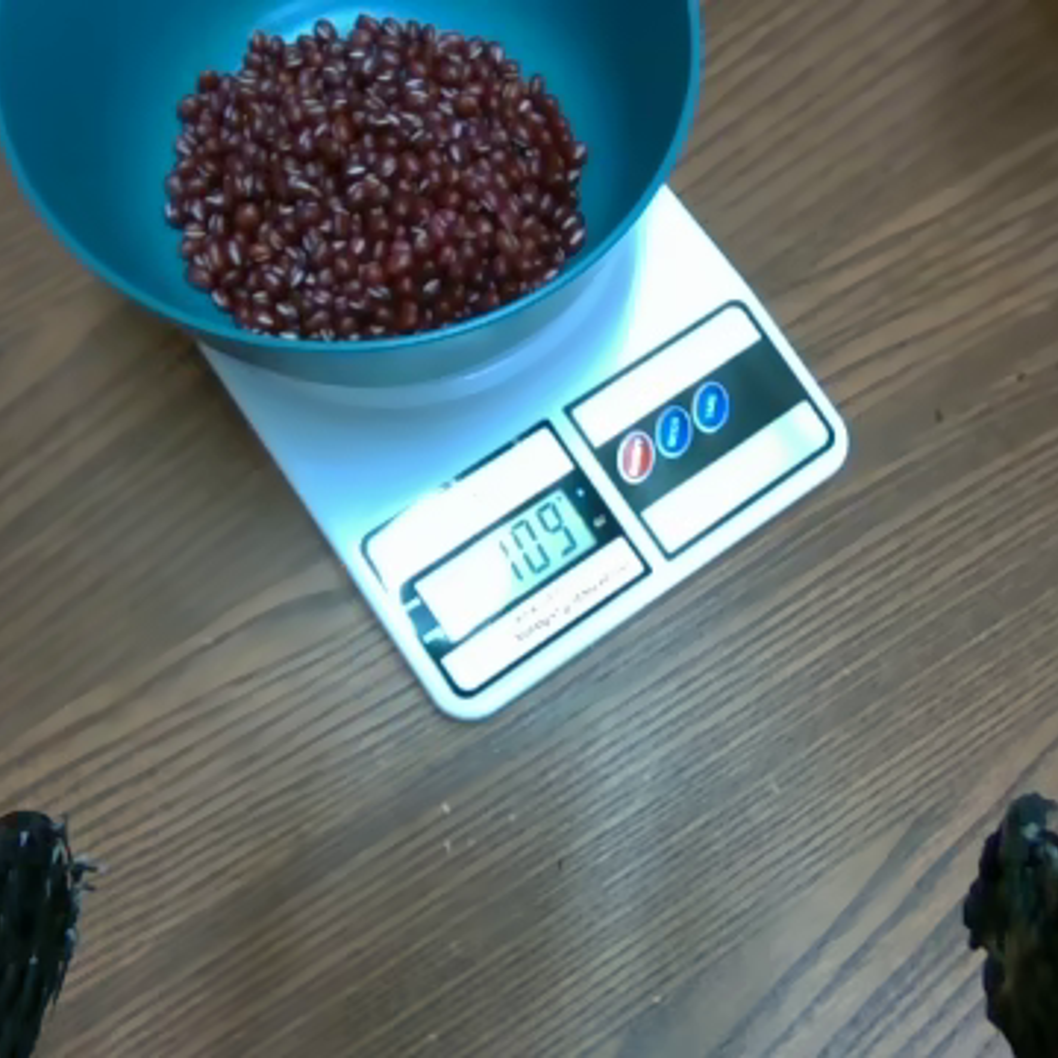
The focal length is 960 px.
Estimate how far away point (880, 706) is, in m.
0.292
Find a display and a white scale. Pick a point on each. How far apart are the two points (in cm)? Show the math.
Display: at (512, 559), depth ≈ 28.1 cm
White scale: at (524, 489), depth ≈ 28.4 cm
Offset across the image ≈ 2.1 cm
Depth offset = 28.4 - 28.1 = 0.3 cm
Straight-line distance = √(offset across the image² + depth offset²) = √(2.1² + 0.3²) = 2.1 cm
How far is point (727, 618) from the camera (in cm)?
29.7
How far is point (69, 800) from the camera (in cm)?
27.6
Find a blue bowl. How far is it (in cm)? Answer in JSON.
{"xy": [95, 60], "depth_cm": 24.8}
